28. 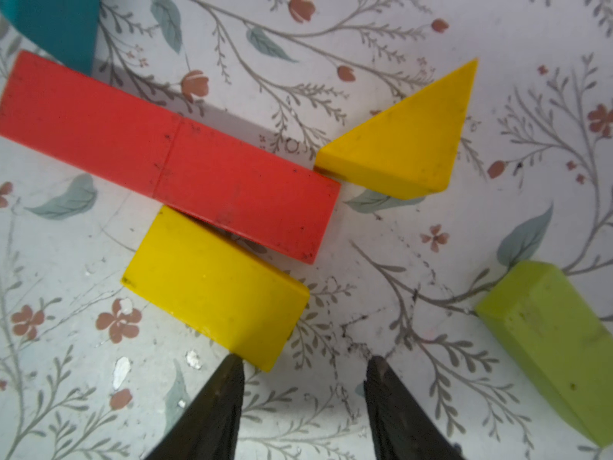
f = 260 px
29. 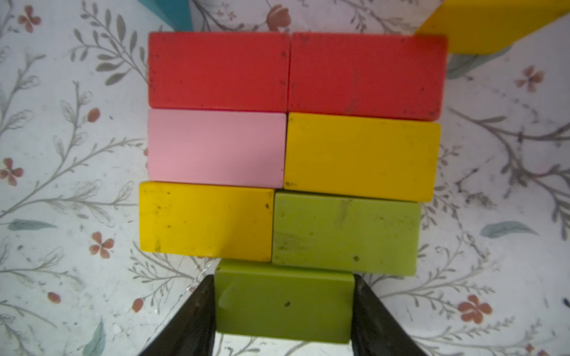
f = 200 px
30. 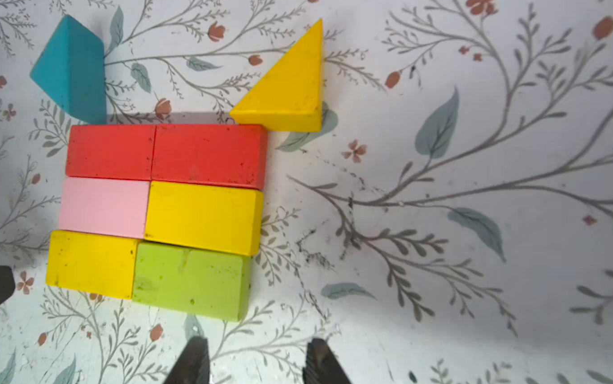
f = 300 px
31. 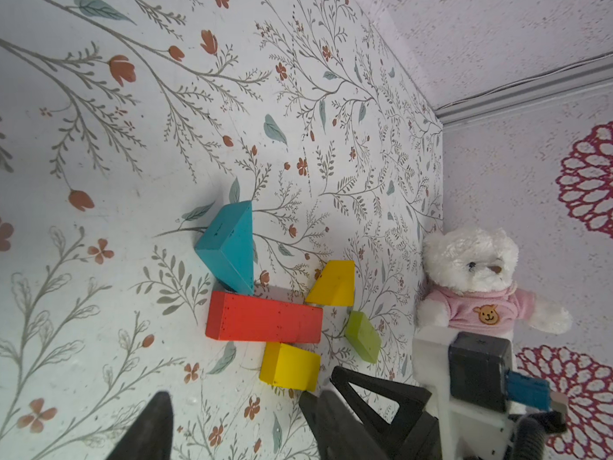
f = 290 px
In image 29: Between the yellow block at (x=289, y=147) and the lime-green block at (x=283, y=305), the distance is 63 millimeters.
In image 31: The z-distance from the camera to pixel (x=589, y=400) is 602 millimeters.
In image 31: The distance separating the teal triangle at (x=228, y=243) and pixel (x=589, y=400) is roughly 729 millimeters.
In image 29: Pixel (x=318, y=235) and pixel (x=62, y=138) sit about 141 millimeters from each other.
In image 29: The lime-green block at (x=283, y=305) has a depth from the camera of 85 millimeters.
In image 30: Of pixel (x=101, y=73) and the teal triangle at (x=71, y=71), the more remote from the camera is pixel (x=101, y=73).
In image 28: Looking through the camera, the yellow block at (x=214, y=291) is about 90 millimeters away.
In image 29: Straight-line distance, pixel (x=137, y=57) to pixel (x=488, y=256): 193 millimeters.
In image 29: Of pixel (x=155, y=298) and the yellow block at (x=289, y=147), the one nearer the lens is the yellow block at (x=289, y=147).
